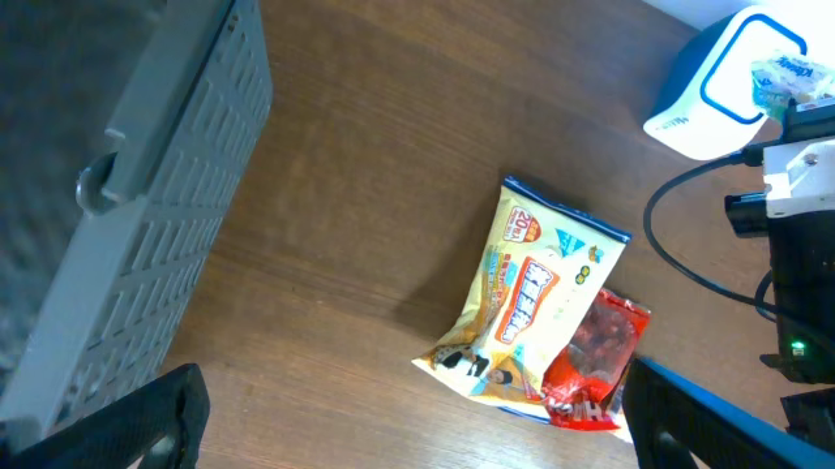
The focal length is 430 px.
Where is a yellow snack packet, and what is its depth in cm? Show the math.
Location: (552, 249)
Edge pixels: (474, 400), (568, 208)
Size in pixels = sqrt((568 - 474)^2 + (400 - 208)^2) = 214 px
True size ≈ 20.7 cm
Distance = focal length * true size / size in pixels = 430 * 20.7 / 214 = 41.6 cm
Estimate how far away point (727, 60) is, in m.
0.400
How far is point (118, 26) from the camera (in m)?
0.364
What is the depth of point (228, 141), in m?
0.282
